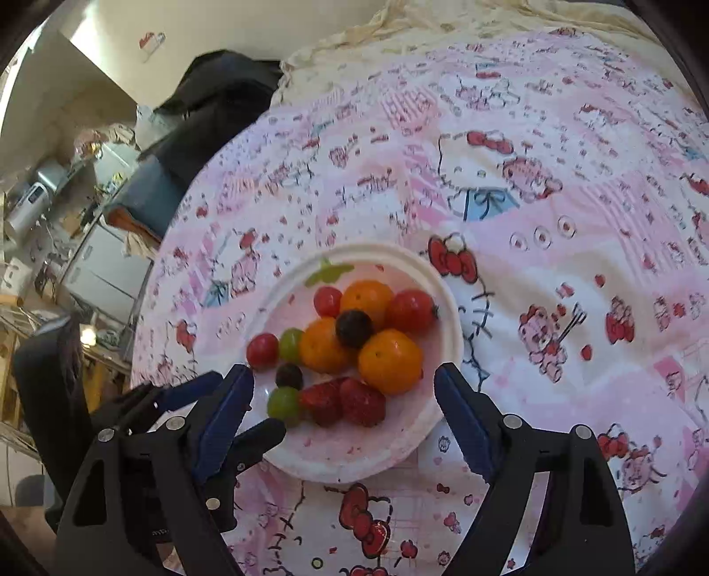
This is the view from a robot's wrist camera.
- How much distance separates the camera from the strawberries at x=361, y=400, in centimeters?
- 16.9 centimeters
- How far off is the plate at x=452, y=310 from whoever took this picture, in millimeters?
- 168 millimeters
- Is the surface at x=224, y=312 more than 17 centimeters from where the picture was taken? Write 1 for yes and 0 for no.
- 1
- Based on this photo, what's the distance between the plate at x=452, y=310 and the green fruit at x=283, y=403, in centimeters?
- 14.1 centimeters
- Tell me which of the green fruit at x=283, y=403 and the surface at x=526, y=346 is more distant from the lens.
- The green fruit at x=283, y=403
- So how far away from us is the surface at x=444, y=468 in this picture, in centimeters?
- 13.5 centimeters
